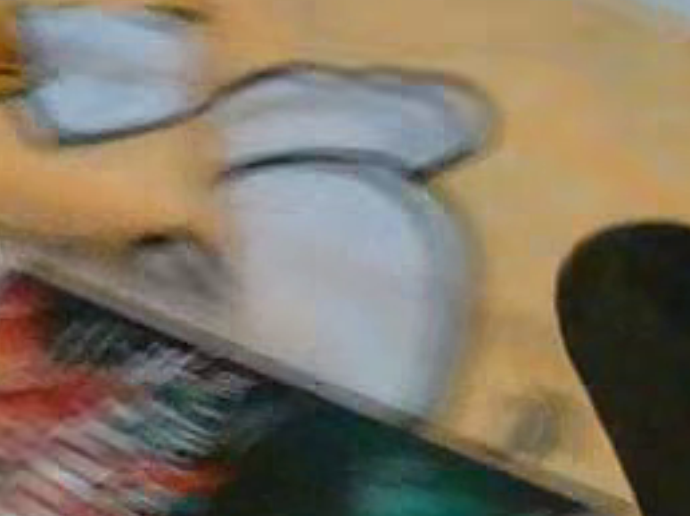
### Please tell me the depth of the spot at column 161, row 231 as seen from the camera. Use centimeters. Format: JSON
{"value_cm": 37.1}

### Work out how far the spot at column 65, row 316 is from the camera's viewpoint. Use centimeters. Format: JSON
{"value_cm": 33.9}

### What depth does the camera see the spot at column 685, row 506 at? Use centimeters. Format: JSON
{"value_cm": 9.5}

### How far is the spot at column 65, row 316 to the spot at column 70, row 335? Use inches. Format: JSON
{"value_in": 0.3}

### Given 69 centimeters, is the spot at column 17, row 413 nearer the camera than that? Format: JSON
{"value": true}

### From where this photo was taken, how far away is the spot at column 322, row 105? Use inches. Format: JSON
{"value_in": 14.9}

